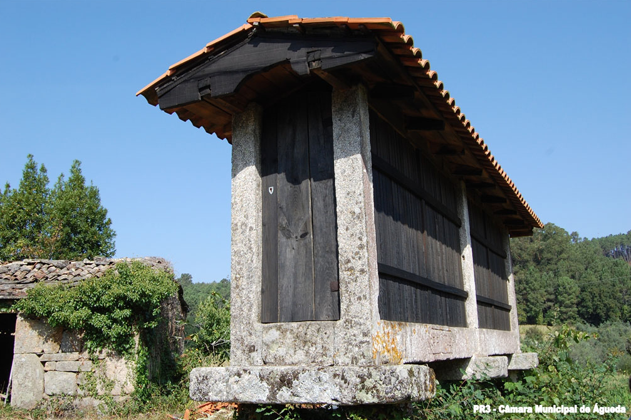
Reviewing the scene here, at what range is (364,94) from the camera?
3647 mm

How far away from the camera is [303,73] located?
3.36 m

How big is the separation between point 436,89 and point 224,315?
6.83m

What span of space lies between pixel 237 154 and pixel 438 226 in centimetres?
235

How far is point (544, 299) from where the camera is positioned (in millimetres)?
42827

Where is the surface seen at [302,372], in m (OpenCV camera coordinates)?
(-0.07, 0.97, 3.13)

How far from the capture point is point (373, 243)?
346cm

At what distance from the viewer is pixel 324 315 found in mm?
3450

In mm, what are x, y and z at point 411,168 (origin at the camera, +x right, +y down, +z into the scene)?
(878, -376, 4792)

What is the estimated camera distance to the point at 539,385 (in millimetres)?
6280

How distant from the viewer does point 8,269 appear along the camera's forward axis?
8.68 meters

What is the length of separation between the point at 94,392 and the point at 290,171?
567 centimetres

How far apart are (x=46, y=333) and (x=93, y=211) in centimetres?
1500

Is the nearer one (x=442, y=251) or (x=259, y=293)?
(x=259, y=293)

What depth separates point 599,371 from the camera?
520 cm

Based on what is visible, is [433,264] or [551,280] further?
[551,280]

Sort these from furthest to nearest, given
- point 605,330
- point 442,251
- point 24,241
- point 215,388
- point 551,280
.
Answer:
point 551,280
point 605,330
point 24,241
point 442,251
point 215,388

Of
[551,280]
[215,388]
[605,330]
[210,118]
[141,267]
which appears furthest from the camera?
[551,280]

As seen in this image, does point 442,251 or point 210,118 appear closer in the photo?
point 210,118

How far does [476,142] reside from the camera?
4.86 m

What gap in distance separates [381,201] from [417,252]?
85 centimetres

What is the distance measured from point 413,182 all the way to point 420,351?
1.52 metres

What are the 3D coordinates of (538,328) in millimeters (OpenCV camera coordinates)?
(14605, 7730, 34240)
